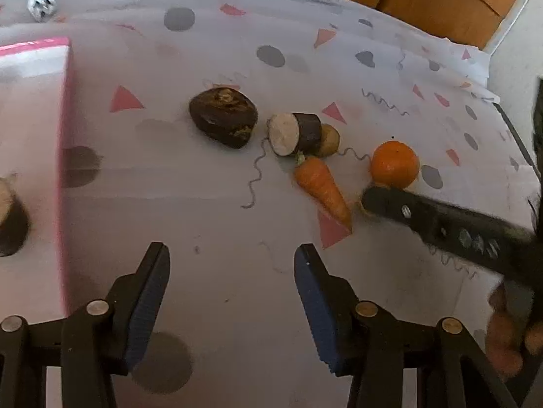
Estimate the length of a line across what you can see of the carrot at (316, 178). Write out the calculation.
Actual size ≈ 5.0 cm
Edge pixels: (298, 160), (350, 212)
Size in the image = sqrt((350 - 298)^2 + (212 - 160)^2) = 74 px
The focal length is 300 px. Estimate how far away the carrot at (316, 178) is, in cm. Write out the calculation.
Distance = focal length * actual size / size in the image = 300 * 5.0 / 74 = 20.3 cm
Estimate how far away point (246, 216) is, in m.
0.178
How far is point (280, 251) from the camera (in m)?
0.169
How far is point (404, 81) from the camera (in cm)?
34.4
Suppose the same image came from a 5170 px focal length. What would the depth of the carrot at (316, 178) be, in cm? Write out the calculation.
Distance = focal length * actual size / size in the image = 5170 * 5.0 / 74 = 349.3 cm
